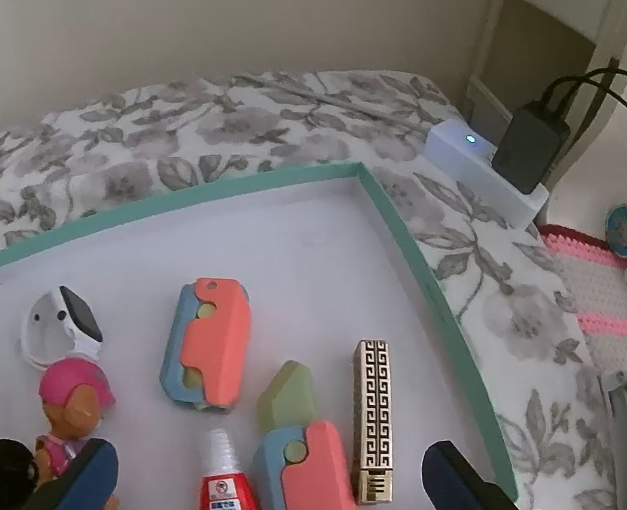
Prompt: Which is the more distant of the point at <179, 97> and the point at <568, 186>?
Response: The point at <179, 97>

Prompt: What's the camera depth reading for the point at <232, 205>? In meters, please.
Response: Approximately 0.250 m

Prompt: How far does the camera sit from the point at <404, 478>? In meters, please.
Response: Approximately 0.160 m

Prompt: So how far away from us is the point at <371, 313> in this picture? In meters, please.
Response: Approximately 0.217 m

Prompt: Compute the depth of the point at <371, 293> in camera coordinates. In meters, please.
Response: Approximately 0.226 m

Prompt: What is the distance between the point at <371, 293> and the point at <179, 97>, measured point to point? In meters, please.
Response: Approximately 0.308 m

